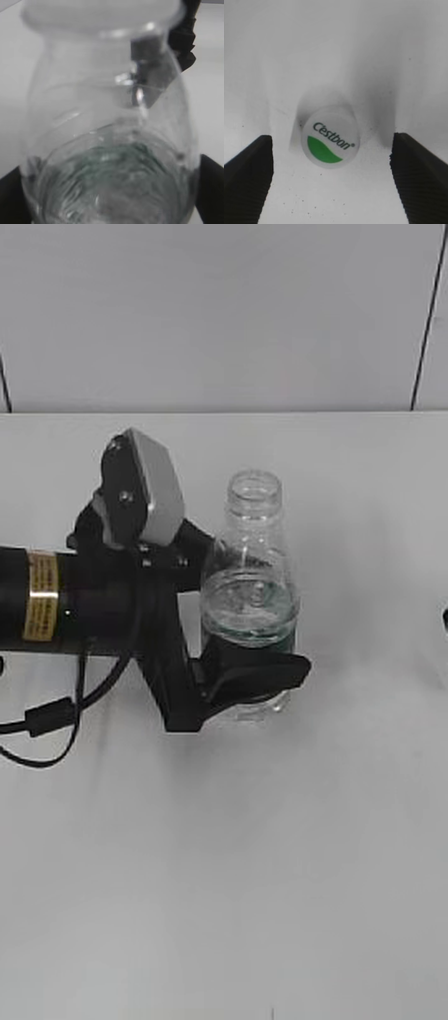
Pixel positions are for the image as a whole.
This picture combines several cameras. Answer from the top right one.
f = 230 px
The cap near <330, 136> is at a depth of 0.112 meters.
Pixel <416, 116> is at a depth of 0.122 meters.
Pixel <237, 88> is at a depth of 0.131 meters.
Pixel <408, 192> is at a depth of 0.103 meters.
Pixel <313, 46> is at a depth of 0.121 meters.
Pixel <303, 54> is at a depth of 0.122 meters.
